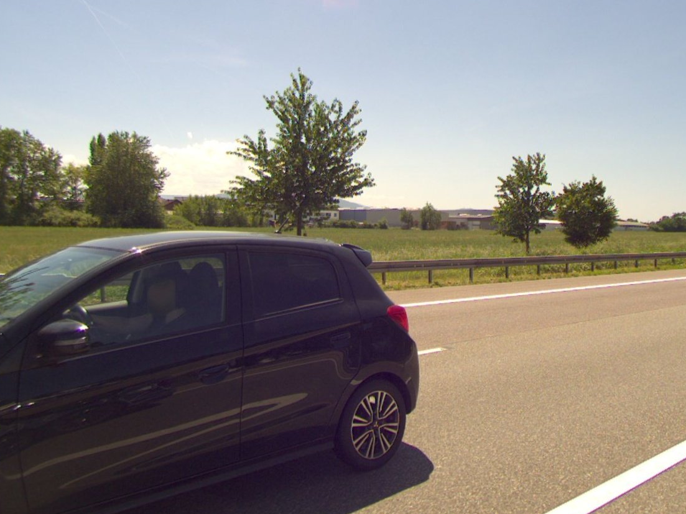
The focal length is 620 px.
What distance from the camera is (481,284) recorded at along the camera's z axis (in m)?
18.3

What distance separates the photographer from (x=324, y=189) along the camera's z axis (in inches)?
851

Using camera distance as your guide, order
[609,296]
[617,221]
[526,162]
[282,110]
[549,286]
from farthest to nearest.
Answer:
1. [617,221]
2. [526,162]
3. [282,110]
4. [549,286]
5. [609,296]

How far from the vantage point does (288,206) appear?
20972mm

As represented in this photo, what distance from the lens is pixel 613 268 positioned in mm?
24889

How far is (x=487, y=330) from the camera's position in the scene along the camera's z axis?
9.57 meters

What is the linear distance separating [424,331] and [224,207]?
516 inches

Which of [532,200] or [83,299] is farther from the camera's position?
[532,200]

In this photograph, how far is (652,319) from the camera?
10.8 meters

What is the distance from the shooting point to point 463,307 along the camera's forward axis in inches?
492

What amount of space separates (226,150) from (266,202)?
2.38m

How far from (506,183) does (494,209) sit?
1.58 m

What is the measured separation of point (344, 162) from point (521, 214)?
12673mm

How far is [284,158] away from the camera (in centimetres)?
2137

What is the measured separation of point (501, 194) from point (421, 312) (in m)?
22.4

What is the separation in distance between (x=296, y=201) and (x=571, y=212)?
2018 centimetres

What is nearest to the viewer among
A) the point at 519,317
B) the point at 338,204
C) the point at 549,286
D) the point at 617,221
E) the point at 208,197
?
the point at 519,317

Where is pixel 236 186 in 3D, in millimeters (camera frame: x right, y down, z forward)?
(-3601, -2323, 20899)

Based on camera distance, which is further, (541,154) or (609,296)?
(541,154)

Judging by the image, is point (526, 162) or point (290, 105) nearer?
point (290, 105)

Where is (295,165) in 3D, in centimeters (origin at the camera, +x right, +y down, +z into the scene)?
(-163, -308, 2129)

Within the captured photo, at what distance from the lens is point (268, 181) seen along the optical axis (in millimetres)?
22203

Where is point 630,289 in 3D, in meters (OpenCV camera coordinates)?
(7.80, 0.84, 16.56)
